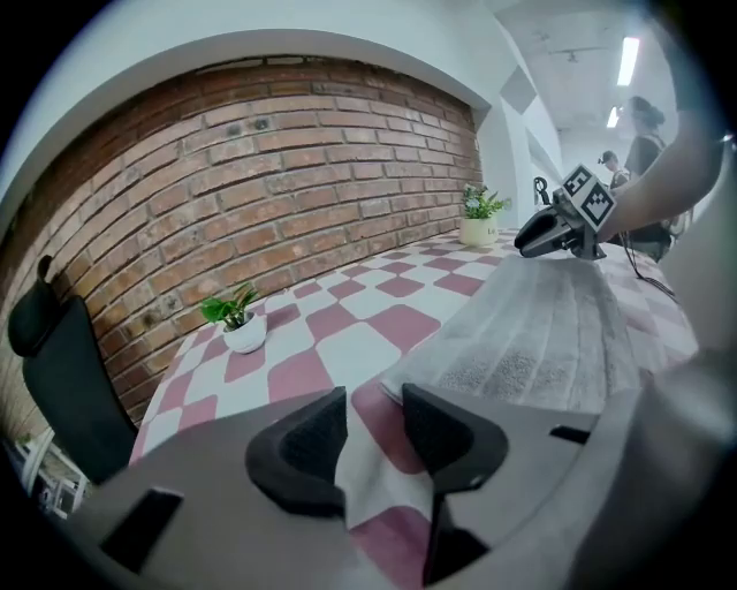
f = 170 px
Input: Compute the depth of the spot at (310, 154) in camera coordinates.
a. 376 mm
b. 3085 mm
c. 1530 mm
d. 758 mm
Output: a.
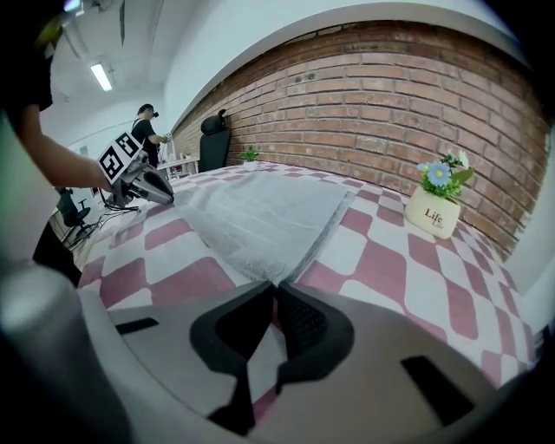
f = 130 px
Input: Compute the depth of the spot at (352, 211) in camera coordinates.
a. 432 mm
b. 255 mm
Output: b.
